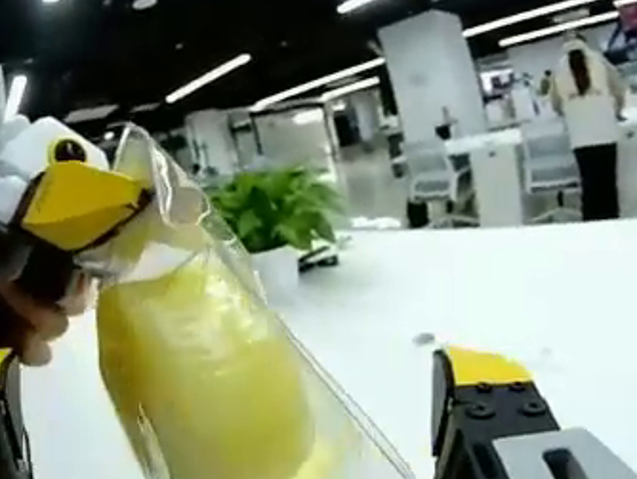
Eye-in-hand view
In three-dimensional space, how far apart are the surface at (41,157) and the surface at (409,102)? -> About 18.5 feet.
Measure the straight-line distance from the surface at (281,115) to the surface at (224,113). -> About 2.7 feet.
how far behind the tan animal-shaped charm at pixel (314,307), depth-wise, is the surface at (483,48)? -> This photo doesn't show any tan animal-shaped charm.
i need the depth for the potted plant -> About 2.9 feet.
